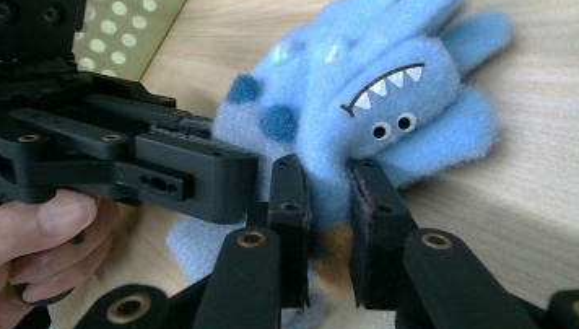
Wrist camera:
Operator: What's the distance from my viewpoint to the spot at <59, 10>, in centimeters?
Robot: ~15.0 cm
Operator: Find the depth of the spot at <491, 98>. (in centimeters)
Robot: ~10.1 cm
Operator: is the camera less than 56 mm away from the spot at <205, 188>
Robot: Nope
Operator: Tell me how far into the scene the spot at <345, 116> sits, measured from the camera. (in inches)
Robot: ~3.4 in
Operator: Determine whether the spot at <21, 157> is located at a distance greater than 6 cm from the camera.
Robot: Yep
